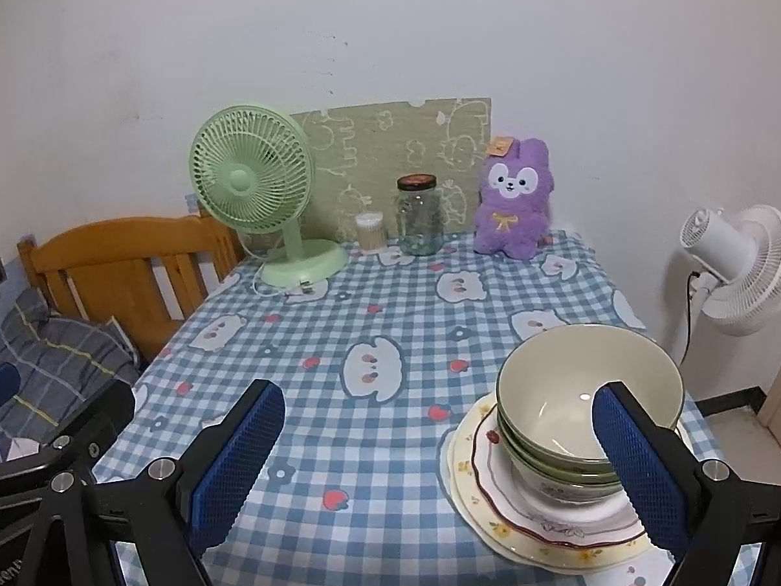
Q: What is the Euclidean distance between the white fan at column 745, row 269 and the small cotton-swab pot at column 369, row 231 (centimetres)? Tell me briefly.
A: My estimate is 74.9 cm.
Q: Who's closer to the camera, the green fan at column 260, row 191 or the small cotton-swab pot at column 369, row 231? Tell me briefly.
A: The nearer one is the green fan.
Q: How wide is the purple plush at column 514, row 198, so I know how far to open the claw (centimetres)? Tell me briefly.
A: It's about 12.7 cm across.
Q: Given the purple plush at column 514, row 198 and the blue checked cloth at column 376, row 321, return the one farther from the camera. Tell me briefly.
A: I think the purple plush.
